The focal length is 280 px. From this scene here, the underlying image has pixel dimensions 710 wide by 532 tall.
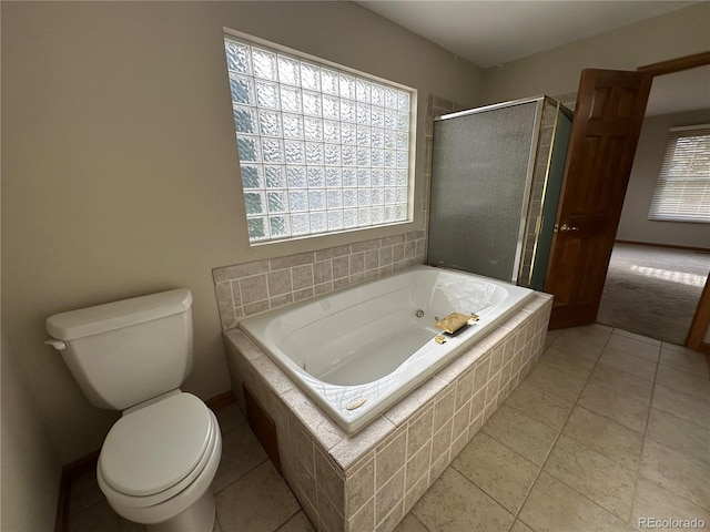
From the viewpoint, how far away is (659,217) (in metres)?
5.38

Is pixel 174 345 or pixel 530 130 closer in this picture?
pixel 174 345

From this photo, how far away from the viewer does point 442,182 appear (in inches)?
93.4

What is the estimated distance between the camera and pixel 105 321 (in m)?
1.05

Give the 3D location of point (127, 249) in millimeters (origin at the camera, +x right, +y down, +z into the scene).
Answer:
(-989, -70, 1210)

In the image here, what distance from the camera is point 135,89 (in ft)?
3.70

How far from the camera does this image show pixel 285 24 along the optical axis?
4.69 ft

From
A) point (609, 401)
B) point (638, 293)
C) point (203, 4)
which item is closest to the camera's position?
point (203, 4)

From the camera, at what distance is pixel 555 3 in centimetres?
173

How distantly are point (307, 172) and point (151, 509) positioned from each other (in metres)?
1.62

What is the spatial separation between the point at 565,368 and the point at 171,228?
8.35 ft

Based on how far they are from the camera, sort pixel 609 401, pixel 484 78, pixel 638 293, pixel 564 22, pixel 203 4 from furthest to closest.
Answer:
pixel 638 293, pixel 484 78, pixel 564 22, pixel 609 401, pixel 203 4

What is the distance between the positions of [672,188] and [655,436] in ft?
20.4

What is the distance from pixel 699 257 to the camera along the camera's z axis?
4707mm

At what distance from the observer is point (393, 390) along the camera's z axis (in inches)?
39.8

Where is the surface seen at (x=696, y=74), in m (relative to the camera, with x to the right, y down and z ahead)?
(3.69, -2.07, 3.02)

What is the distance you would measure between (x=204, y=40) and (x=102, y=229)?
0.94 m

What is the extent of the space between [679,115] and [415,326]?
6.68m

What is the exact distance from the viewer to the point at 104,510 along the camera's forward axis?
44.8 inches

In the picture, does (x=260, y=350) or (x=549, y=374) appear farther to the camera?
(x=549, y=374)

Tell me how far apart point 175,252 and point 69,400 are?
76 centimetres

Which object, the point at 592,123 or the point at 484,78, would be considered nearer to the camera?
the point at 592,123

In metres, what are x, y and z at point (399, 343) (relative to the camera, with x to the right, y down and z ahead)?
(0.32, 0.56, 2.02)
